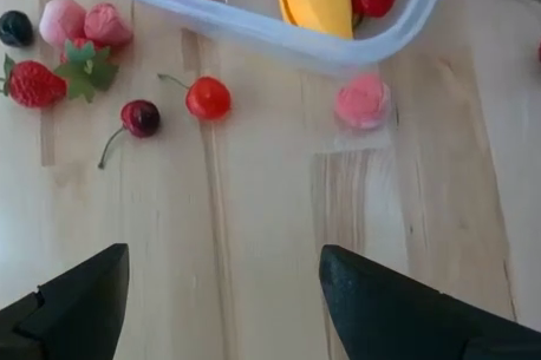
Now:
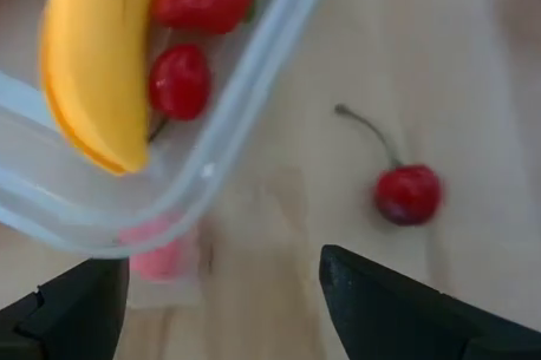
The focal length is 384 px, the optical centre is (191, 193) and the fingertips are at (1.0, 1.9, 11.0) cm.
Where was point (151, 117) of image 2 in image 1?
[351, 17]
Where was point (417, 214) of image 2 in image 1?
out of view
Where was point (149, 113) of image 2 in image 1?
[352, 12]
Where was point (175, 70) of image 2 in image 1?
out of view
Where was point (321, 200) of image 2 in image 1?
[489, 66]
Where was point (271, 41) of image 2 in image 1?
out of view
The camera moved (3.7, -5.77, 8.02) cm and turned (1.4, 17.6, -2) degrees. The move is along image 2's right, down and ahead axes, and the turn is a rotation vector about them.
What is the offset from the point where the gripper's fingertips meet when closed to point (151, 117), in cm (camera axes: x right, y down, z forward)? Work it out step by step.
Match in image 1: (351, 17)
Lens distortion: small
Corrected for the turn = (351, 17) rotated by (-1.4, -17.6, 2) degrees = (229, 44)
Shift in x = 229 - 151 = 78 px
Pixels from centre = 229 - 191 = 38 px
Depth = (focal length × move right - pixels from centre × move ahead) / shift = (384 × 3.7 - 38 × 8.02) / 78 = (1420.8 - 304.76) / 78 = 1116.04 / 78 = 14.3 cm
Right of the camera = (x - centre x) × depth / focal length = (151 - 191) × 14.3 / 384 = -1.5 cm
Down from the camera = (y - centre y) × depth / focal length = (117 - 193) × 14.3 / 384 = -2.8 cm
Offset = (right, down, depth) - fingertips = (-1.5, -2.8, 14.3) - (1.0, 1.9, 11.0) = (-2.5, -4.7, 3.3) cm
If I closed now, would that point be between the fingertips? no
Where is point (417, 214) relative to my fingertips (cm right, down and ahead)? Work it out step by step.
Match in image 1: out of view, so can't triangulate
Depth by eye ≈ 13.4 cm
Right of the camera = (x - centre x) × depth / focal length = (417 - 191) × 13.4 / 384 = 7.9 cm
Down from the camera = (y - centre y) × depth / focal length = (214 - 193) × 13.4 / 384 = 0.7 cm
Offset = (right, down, depth) - fingertips = (7.9, 0.7, 13.4) - (1.0, 1.9, 11.0) = (6.9, -1.2, 2.4) cm
If I closed now, would that point be between the fingertips? no
